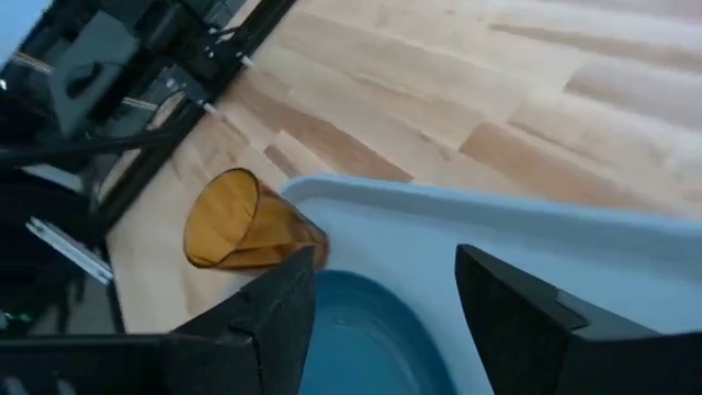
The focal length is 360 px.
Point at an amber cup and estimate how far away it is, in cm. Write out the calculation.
Position in the image: (247, 229)
Edge pixels: (255, 176), (255, 268)
Span in the image = 268 − 176 = 92 px
Real span ≈ 7.5 cm
Distance = focal length × real span / span in the image = 360 × 7.5 / 92 = 29.3 cm
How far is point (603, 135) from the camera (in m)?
0.278
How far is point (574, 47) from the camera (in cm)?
32.2
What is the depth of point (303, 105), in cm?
50.1
